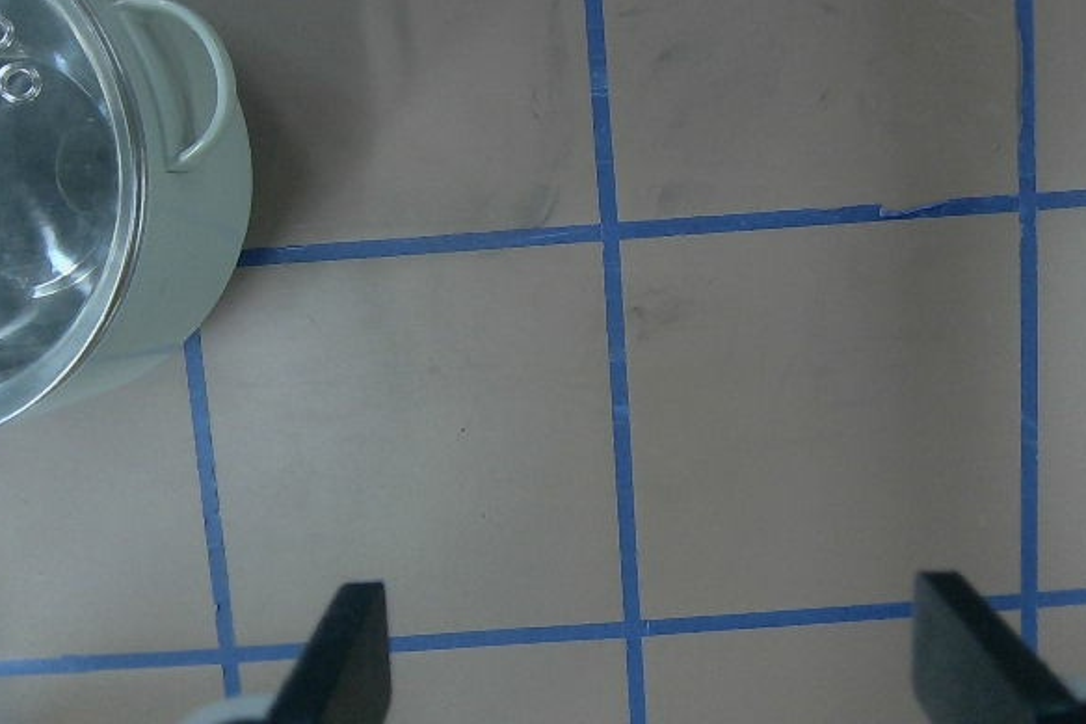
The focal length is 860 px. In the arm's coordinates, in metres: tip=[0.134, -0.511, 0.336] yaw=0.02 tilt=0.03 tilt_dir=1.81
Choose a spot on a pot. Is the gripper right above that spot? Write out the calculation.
Pot: at (134, 183)
Where the gripper would land: (606, 344)
Gap right in the image ≈ -0.198 m
Gap up in the image ≈ 0.089 m
Image right, in the arm's axes = (cos(yaw), sin(yaw)) = (cos(0.02), sin(0.02)) = (1.000, 0.020)
Image up, in the arm's axes = (-sin(yaw), cos(yaw)) = (-0.020, 1.000)
Move = gap right × image right + gap up × image up = -0.198 × (1.000, 0.020) + 0.089 × (-0.020, 1.000) = (-0.200, 0.085) m
Target = tip + move = (0.134, -0.511) + (-0.200, 0.085) = (-0.066, -0.426) m
Length of the move = √((-0.200)² + 0.085²) = 0.217 m
Lined up (within 0.02 m)? 0.217 ≥ 0.02, so no
